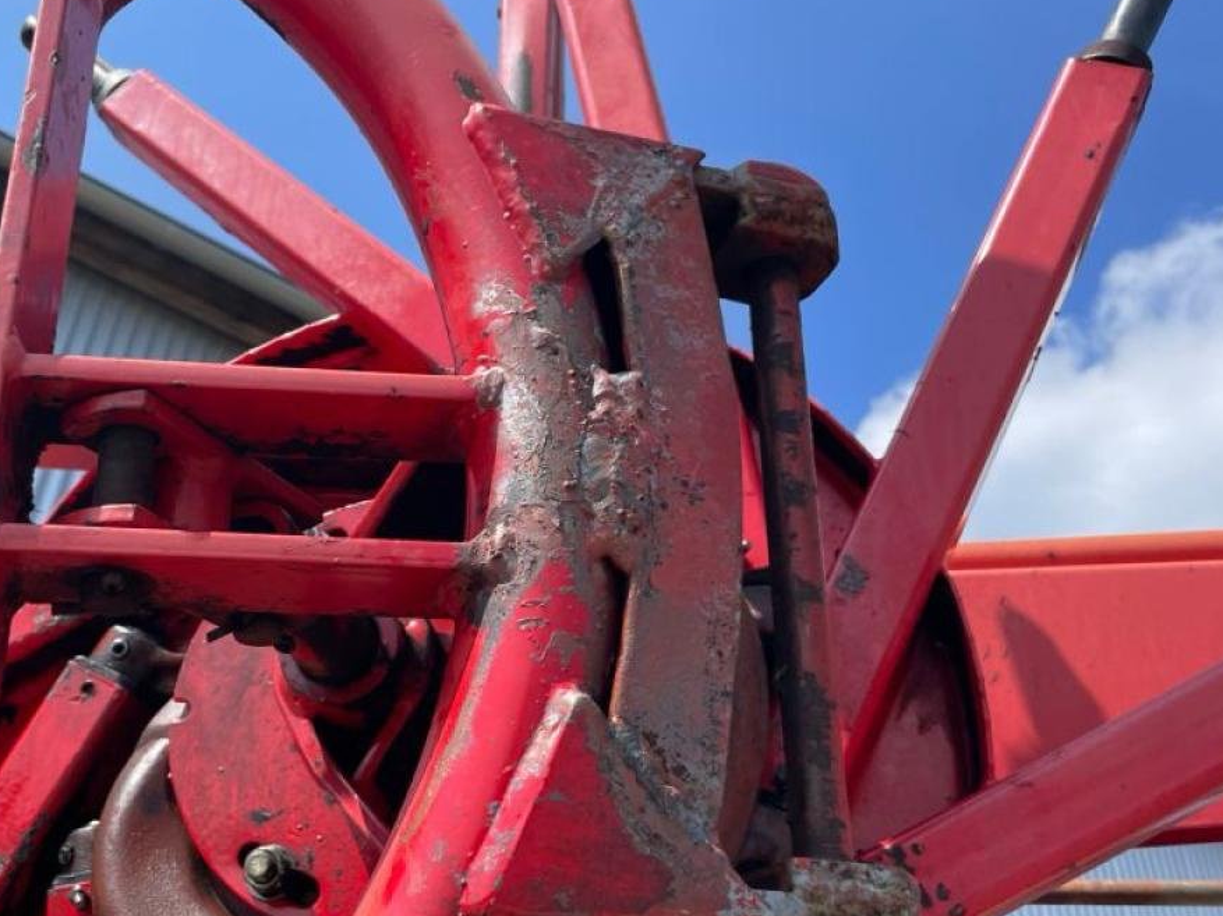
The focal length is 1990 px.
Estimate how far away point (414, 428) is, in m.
1.144
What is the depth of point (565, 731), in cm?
100.1
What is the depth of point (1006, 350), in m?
1.315
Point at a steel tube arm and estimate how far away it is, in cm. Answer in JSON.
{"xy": [974, 381], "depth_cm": 130.6}
